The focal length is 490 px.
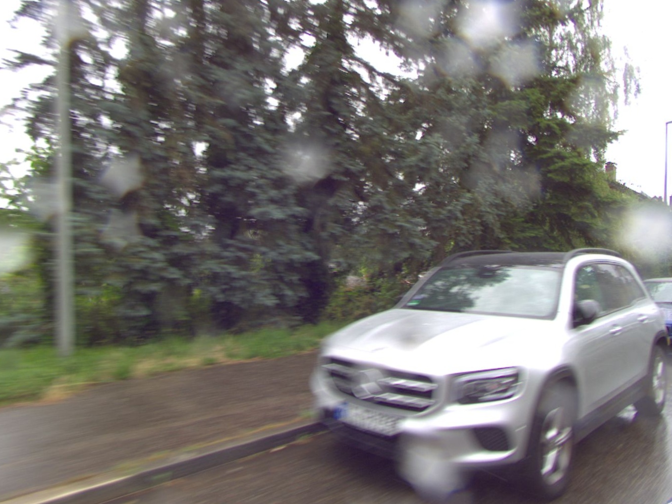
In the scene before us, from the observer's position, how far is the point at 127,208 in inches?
294

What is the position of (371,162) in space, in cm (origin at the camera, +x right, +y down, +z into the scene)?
(70, -174, 1011)

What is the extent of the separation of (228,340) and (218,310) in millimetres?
1941

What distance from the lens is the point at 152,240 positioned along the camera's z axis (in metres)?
7.26

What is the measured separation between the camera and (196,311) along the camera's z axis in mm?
10765

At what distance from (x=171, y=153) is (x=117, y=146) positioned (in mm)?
826

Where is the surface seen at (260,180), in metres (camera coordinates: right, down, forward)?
(-1.26, -1.14, 8.11)

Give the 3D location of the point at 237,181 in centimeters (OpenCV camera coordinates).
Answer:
(-172, -118, 850)

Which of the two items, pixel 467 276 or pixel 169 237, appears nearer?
pixel 467 276

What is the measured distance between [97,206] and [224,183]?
2090mm

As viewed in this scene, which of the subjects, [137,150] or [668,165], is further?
[668,165]

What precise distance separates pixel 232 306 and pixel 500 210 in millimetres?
7377

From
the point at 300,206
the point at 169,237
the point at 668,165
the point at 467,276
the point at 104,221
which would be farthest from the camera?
the point at 668,165

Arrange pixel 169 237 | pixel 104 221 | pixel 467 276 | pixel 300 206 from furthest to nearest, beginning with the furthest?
pixel 300 206
pixel 169 237
pixel 104 221
pixel 467 276

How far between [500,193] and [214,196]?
775cm

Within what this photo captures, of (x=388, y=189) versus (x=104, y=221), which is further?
(x=388, y=189)

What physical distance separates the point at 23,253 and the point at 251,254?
353cm

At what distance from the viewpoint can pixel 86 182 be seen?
679cm

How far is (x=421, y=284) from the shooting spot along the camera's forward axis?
4.96m

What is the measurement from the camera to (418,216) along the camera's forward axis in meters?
9.27

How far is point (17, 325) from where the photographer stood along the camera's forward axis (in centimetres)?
737

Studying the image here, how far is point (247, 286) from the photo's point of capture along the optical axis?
26.8ft

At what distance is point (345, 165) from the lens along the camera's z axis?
10.1m
